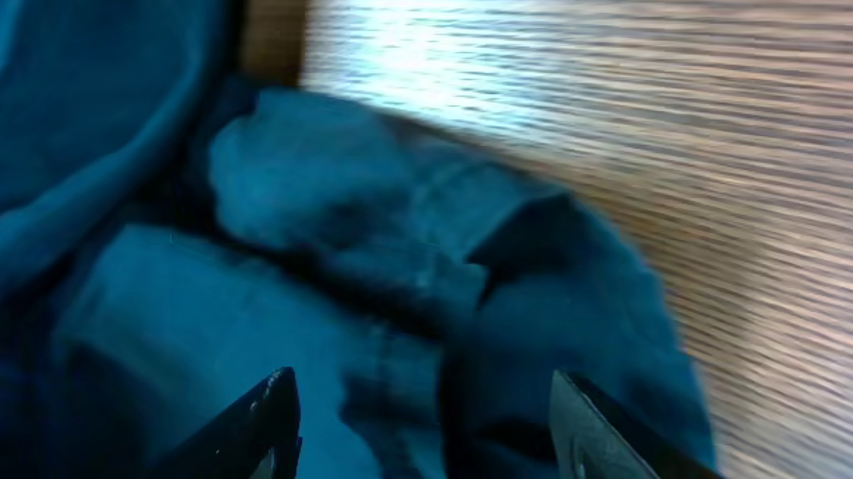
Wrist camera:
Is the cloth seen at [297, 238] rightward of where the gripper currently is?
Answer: No.
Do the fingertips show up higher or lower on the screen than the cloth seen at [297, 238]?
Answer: Lower.
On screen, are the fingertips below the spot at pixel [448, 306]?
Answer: Yes.
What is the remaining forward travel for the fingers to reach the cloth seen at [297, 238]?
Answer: Approximately 4.5 cm.
